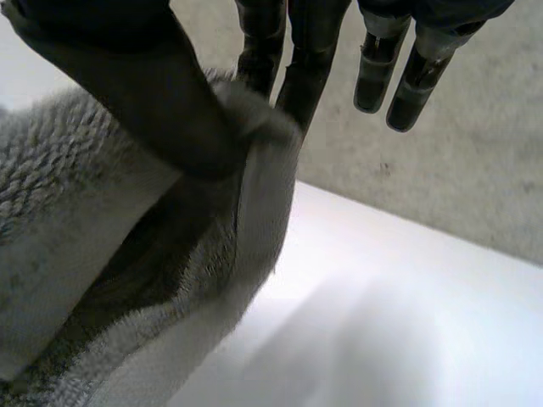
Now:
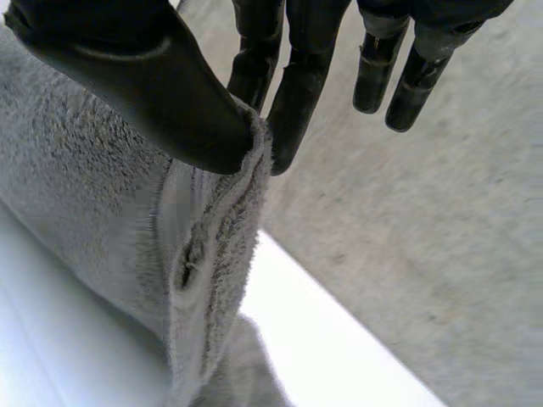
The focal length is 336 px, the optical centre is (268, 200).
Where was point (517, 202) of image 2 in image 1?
out of view
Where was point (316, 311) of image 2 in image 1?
[384, 234]
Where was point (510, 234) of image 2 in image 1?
out of view
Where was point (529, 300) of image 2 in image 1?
out of view
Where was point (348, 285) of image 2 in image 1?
[409, 194]
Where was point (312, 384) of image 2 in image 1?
[414, 313]
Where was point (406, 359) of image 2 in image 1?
[515, 250]
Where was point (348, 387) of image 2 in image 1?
[461, 302]
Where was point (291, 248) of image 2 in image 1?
[327, 182]
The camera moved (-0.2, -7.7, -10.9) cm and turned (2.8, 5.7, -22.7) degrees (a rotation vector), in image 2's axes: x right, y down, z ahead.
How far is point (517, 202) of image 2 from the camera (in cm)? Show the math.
In image 1: out of view, so can't triangulate
Depth by eye ~ 56.1 cm
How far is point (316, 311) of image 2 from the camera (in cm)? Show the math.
In image 1: (384, 234)
Lens distortion: small
Without the rotation = (384, 234) rotated by (-2.8, -5.7, 22.7) degrees = (325, 284)
Shift in y = 284 - 311 = -27 px
Pixels from centre = 284 - 200 = 84 px
Depth = (focal length * move down - pixels from centre * move ahead) / shift = (336 * (-7.7) - 84 * (-10.9)) / (-27) = (-2587.2 - (-915.6)) / (-27) = -1671.6 / (-27) = 61.9 cm
